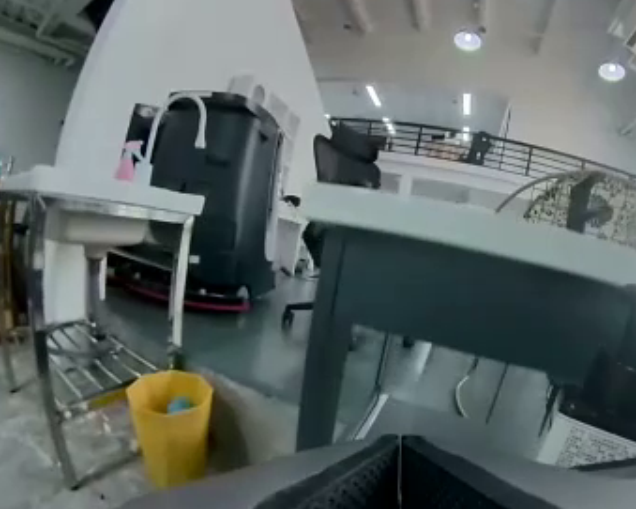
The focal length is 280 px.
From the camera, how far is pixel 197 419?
64.2cm

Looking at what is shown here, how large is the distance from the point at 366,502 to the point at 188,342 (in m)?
1.067

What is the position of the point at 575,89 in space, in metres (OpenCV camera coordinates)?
(4.888, -3.723, 3.914)

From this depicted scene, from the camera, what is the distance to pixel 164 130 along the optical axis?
139.9 cm

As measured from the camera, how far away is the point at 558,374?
0.491ft

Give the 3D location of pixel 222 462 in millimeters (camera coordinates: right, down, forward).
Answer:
(-329, 612, 742)

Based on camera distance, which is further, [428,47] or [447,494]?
[428,47]

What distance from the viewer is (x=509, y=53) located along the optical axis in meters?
4.385

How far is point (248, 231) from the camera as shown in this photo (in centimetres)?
145.6

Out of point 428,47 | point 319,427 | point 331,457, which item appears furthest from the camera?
point 428,47

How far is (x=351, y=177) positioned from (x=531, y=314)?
154.1cm

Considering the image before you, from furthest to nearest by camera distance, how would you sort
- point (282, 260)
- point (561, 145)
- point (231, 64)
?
point (561, 145)
point (282, 260)
point (231, 64)

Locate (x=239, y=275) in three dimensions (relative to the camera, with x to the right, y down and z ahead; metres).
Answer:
(-0.385, 0.095, 1.412)

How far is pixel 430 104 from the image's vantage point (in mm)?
5611

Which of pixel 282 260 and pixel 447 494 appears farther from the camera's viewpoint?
pixel 282 260

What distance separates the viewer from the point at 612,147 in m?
3.767

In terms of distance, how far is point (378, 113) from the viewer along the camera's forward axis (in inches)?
245.69

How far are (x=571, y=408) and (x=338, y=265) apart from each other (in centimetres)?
19.2

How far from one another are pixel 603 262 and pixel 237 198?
4.519 ft

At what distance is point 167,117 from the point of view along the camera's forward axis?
140.3cm

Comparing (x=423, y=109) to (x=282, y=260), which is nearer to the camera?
(x=282, y=260)

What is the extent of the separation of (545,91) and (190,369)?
278.52 inches

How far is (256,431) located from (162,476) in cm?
28.2
